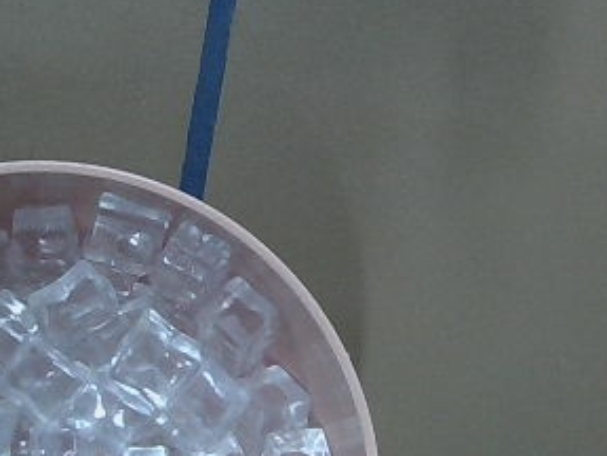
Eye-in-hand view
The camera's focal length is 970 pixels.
[request] ok so the spot at (277, 271) and the spot at (376, 319), which one is further away from the camera in this shot
[reply] the spot at (376, 319)
[request] What distance is the spot at (203, 252) from the camera at?
[reply] ~12.5 inches
[request] What's the depth to the spot at (17, 343)?
[reply] ~12.8 inches
[request] How far back from the lens is the spot at (222, 98)?
[reply] ~15.1 inches
[request] How far does the camera sit from the spot at (220, 387)?
[reply] ~13.1 inches
[request] What's the camera depth reading for the spot at (422, 324)?
[reply] ~15.5 inches
[request] Distance, the spot at (376, 319) to the spot at (220, 387)?
[reply] ~3.3 inches
[request] Based on this photo, what's the distance between the spot at (277, 271) and the spot at (17, 343)?
[reply] ~4.0 inches
